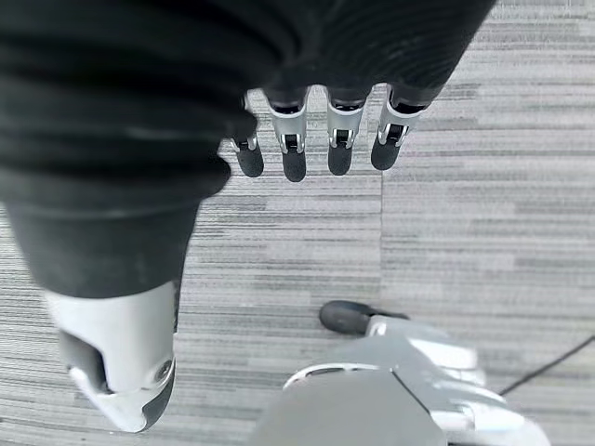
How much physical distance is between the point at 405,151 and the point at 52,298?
24.72 inches

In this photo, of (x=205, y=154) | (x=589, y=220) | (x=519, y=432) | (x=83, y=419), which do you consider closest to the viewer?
(x=205, y=154)

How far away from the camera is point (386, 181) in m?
0.59

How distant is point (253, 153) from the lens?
0.544ft

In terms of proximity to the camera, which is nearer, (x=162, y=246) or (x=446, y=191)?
(x=162, y=246)

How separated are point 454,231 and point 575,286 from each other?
0.783 ft

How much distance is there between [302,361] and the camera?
0.59 meters

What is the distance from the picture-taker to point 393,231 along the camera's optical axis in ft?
1.90

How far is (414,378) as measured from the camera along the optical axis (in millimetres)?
222

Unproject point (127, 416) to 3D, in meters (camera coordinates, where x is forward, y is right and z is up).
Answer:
(0.094, -0.049, -0.058)

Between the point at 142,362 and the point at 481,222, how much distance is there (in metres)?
0.64

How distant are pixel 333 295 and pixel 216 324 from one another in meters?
0.25

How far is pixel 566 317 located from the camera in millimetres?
541

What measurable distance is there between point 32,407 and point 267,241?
672 millimetres

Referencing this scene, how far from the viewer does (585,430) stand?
52.7 centimetres

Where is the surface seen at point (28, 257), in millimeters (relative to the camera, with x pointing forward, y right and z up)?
(62, -53, -5)

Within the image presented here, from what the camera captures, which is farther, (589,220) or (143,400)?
(589,220)

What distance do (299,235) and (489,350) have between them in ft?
1.37

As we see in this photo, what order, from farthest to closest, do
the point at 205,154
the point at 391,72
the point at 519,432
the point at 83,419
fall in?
the point at 83,419 > the point at 519,432 > the point at 391,72 > the point at 205,154

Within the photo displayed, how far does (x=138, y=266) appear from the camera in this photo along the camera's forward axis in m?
0.07

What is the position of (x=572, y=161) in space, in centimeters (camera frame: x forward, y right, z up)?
(55.3, 55.0, 14.2)

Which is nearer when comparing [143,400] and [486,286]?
[143,400]

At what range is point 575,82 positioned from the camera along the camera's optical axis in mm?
564
